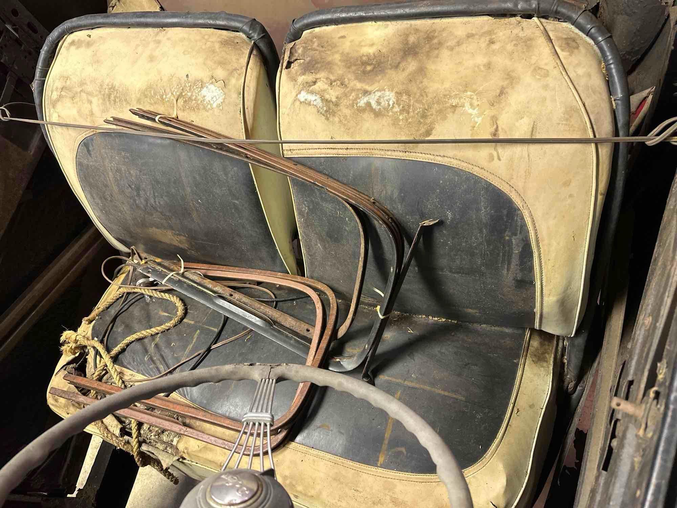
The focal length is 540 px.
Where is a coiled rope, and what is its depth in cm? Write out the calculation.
Location: (109, 365)
Edges: (118, 288), (138, 466)
Span in pixels = sqrt((138 - 118)^2 + (466 - 288)^2) = 179 px
Physical span: about 34.0 cm
Depth = focal length * physical span / span in pixels = 540 * 34.0 / 179 = 102.6 cm
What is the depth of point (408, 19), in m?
0.755
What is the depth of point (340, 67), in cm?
77.5
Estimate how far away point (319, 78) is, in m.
0.787
